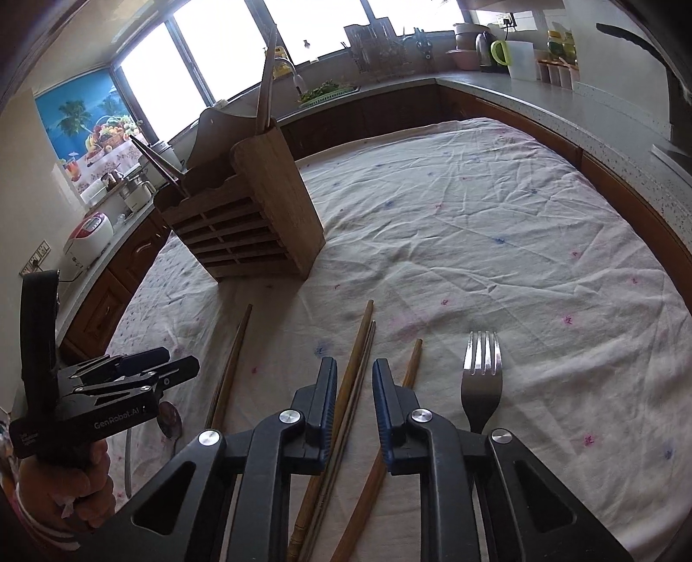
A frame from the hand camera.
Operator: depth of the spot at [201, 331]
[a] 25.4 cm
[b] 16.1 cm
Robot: a
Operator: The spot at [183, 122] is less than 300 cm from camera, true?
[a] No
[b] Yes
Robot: b
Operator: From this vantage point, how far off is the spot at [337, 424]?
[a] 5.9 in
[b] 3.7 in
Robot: a
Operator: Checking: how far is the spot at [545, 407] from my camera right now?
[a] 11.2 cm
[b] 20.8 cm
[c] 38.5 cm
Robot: a
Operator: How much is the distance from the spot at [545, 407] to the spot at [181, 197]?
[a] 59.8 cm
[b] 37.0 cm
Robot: b
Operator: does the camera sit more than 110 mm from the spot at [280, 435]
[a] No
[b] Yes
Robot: a
